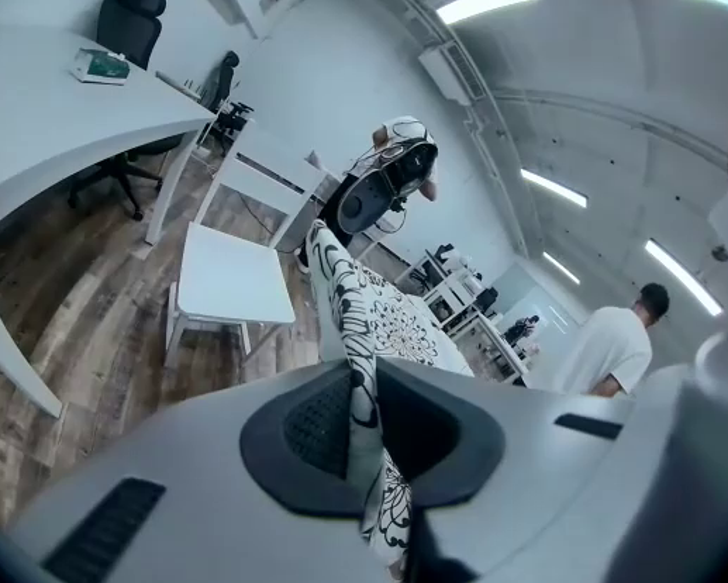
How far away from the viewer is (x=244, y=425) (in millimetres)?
56

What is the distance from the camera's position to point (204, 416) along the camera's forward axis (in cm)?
5.6

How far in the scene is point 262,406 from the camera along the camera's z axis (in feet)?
0.219

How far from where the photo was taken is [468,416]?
6.2cm

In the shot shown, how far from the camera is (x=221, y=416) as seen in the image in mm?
58

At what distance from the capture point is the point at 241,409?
0.064 m

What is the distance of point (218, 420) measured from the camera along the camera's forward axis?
2.21 inches

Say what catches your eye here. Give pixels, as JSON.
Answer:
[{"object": "chair seat", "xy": [234, 278]}, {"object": "fabric", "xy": [364, 369]}]

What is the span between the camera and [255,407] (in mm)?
66
